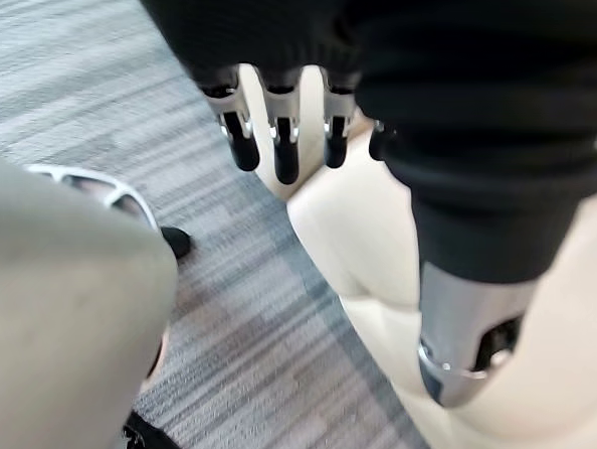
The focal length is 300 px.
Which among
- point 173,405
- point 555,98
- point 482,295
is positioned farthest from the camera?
point 173,405

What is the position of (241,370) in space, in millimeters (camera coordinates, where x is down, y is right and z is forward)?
(286, -111, 601)

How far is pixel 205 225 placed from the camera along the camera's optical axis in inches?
25.14

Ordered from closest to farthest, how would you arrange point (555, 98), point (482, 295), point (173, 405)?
point (555, 98)
point (482, 295)
point (173, 405)

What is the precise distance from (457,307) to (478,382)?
30mm

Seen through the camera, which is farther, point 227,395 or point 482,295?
point 227,395

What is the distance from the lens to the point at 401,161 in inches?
2.50

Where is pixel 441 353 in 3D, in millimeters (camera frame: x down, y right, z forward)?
(36, 40, 83)

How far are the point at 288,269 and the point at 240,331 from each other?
6.25 inches

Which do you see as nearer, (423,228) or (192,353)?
(423,228)

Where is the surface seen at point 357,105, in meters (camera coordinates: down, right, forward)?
(-0.025, 0.013, 0.065)

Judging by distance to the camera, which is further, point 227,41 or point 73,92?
point 73,92

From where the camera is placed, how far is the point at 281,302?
2.130 feet

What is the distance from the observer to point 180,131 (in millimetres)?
664

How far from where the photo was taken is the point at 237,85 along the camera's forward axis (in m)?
0.124

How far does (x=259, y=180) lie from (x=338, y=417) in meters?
0.523

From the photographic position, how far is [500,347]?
7.7 centimetres

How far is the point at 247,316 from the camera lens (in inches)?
24.69

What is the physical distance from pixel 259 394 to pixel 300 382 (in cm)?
8.1

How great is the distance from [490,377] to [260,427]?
0.614 metres

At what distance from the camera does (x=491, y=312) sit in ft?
0.231

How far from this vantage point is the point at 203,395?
57.3 cm
